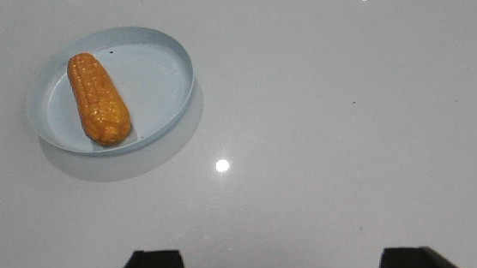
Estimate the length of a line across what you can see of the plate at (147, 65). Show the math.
Real span: about 18.3 cm
Edges: (32, 125), (190, 59)
Apparent span = sqrt((190 - 32)^2 + (125 - 59)^2) = 171 px
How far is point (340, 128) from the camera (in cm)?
44.6
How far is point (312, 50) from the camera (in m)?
0.507
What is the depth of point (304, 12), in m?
0.543
